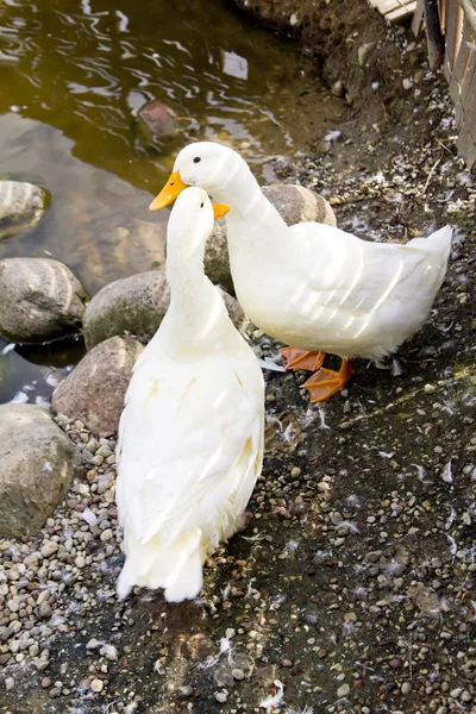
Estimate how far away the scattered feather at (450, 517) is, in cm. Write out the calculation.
Edges: (453, 508), (446, 530)
Real span ≈ 8.8 cm
Apparent span = √((453 − 446)² + (530 − 508)²) = 23 px
Focal length ≈ 730 px
Depth = focal length × real span ÷ apparent span = 730 × 8.8 ÷ 23 = 279.3 cm
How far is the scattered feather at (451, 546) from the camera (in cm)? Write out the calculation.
Edges: (450, 535), (454, 555)
Real span ≈ 7.8 cm
Apparent span = √((454 − 450)² + (555 − 535)²) = 20 px
Depth = focal length × real span ÷ apparent span = 730 × 7.8 ÷ 20 = 284.7 cm
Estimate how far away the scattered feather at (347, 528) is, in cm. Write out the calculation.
Edges: (334, 528), (358, 528)
Real span ≈ 9.6 cm
Apparent span = 358 − 334 = 24 px
Depth = focal length × real span ÷ apparent span = 730 × 9.6 ÷ 24 = 292.0 cm
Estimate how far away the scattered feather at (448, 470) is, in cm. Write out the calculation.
Edges: (448, 461), (451, 483)
Real span ≈ 9.0 cm
Apparent span = √((451 − 448)² + (483 − 461)²) = 22 px
Depth = focal length × real span ÷ apparent span = 730 × 9.0 ÷ 22 = 298.6 cm
